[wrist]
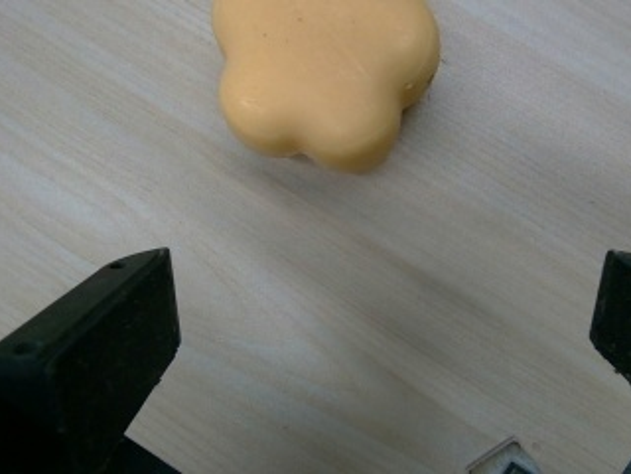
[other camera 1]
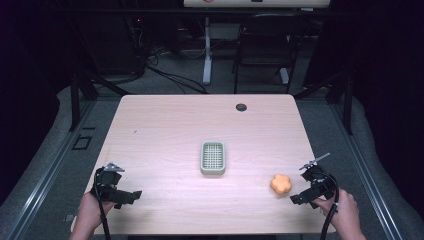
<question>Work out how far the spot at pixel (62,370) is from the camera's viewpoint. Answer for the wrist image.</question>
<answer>6.0 centimetres</answer>
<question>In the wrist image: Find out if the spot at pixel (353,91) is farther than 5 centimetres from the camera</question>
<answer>Yes</answer>
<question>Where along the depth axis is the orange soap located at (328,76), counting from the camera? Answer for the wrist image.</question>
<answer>10.9 centimetres</answer>
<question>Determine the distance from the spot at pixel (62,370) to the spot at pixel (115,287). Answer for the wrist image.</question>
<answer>1.8 centimetres</answer>
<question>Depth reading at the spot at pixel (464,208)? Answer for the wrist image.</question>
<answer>14.0 centimetres</answer>
